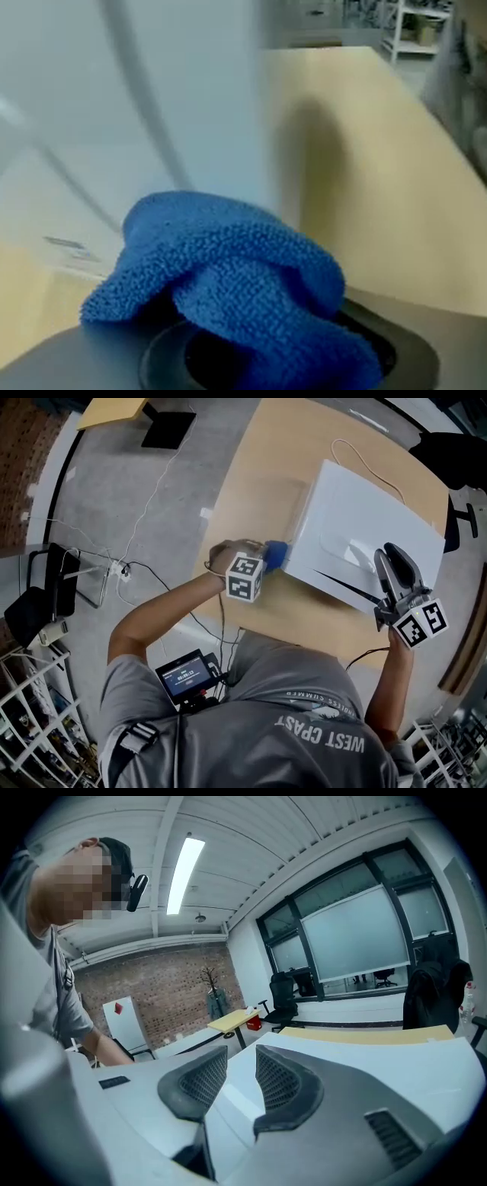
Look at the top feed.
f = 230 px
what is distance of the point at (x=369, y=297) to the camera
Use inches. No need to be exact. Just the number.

7

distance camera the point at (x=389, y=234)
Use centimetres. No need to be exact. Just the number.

22

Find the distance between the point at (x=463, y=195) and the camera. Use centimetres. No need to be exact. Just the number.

21

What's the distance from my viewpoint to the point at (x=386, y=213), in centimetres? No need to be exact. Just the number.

24

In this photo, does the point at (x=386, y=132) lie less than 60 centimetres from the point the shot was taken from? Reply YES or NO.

YES

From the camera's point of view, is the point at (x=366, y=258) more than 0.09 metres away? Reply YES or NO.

YES

